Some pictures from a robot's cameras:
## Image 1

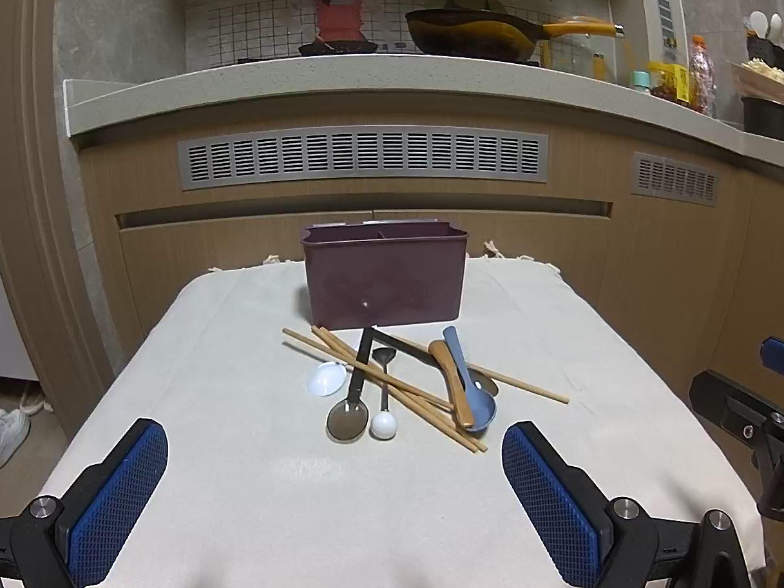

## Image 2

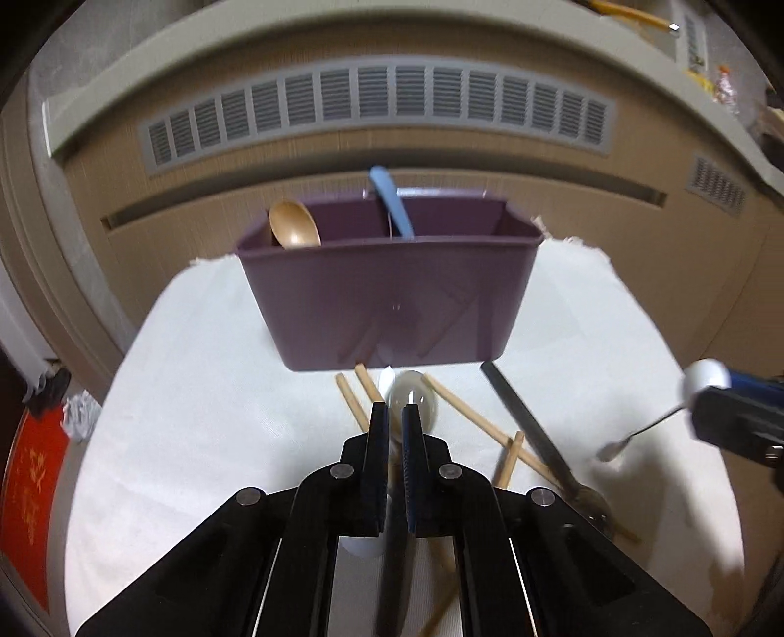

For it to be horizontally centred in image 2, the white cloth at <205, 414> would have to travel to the right.
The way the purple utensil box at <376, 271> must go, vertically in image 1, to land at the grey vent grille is up.
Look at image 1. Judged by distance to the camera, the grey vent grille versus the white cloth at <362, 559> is farther.
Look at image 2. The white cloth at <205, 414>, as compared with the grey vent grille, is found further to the left in the image.
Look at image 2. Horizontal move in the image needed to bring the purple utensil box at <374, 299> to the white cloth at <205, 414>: left.
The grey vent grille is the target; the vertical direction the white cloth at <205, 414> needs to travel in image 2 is up.
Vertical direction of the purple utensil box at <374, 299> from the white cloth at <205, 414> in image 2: up
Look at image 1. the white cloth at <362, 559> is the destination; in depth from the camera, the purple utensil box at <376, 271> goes closer
